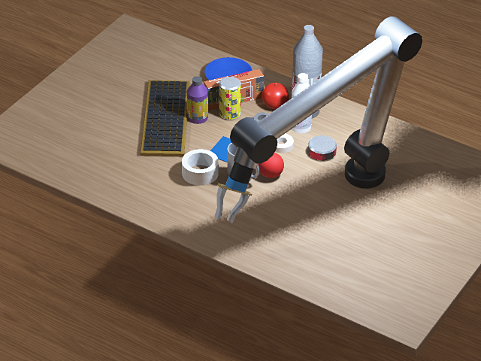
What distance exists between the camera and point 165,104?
489.9cm

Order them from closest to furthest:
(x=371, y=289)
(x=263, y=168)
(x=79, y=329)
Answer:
(x=371, y=289), (x=263, y=168), (x=79, y=329)

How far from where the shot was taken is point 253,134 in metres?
4.29

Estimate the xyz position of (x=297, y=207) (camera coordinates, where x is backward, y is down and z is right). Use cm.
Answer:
(-457.1, 7.7, 16.5)

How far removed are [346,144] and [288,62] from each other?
5.136 ft

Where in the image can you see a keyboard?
[165,119]

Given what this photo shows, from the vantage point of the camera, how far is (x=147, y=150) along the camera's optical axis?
473.5 centimetres

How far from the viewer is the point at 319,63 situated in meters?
4.76

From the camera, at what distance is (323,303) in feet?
14.03

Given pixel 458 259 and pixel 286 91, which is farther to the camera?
pixel 286 91

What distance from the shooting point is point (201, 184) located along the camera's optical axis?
4.64 meters

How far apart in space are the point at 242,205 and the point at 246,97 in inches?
25.35

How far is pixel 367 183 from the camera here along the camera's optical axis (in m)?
4.62

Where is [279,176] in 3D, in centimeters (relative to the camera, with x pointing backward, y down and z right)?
(-467.4, -1.2, 11.4)

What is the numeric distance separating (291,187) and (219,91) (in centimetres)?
40.4

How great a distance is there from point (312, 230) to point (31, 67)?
1.97 m

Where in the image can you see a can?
[230,98]

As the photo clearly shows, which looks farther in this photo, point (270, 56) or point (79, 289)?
point (270, 56)

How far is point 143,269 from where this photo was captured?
5254mm
